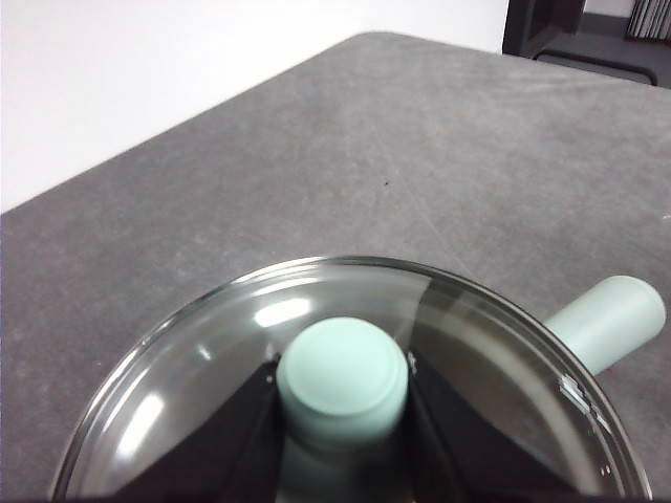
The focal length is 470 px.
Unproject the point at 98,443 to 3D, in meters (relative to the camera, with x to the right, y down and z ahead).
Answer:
(-0.074, 0.058, 0.144)

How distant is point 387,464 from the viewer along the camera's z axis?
10.8 cm

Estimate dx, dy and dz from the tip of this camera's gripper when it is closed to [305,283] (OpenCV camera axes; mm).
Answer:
(-15, -15, 52)

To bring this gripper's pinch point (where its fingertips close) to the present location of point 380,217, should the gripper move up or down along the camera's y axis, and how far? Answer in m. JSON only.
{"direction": "up", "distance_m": 0.059}

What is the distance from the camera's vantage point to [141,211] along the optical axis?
18.47 inches

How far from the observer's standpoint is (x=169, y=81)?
567 mm

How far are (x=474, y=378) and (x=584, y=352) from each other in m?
0.054

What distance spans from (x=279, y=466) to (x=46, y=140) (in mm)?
507

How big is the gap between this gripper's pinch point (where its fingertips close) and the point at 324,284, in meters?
0.056

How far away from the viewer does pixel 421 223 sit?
1.421ft

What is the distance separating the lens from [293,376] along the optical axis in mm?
105

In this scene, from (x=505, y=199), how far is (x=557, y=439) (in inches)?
12.80

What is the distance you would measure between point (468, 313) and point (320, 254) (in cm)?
23.9

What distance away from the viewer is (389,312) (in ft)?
0.613

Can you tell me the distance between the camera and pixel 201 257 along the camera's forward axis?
415mm

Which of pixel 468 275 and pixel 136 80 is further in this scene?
pixel 136 80

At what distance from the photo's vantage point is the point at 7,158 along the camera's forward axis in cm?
46.6

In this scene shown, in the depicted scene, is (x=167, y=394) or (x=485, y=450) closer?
(x=485, y=450)

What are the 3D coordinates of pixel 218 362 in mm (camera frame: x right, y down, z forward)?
(-45, 40, 172)

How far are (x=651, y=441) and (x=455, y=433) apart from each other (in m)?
0.266

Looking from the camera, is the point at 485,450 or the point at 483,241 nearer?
the point at 485,450

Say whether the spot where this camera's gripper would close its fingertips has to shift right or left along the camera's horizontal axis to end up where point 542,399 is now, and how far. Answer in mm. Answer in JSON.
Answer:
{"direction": "right", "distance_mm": 68}

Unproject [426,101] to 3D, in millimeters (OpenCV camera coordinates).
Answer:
(105, -192, 606)

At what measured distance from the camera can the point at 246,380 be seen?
0.333 feet

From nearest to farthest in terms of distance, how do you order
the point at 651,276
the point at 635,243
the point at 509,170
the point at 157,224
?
the point at 651,276, the point at 635,243, the point at 157,224, the point at 509,170

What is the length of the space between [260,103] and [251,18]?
10.7cm

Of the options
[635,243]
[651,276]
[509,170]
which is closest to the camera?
[651,276]
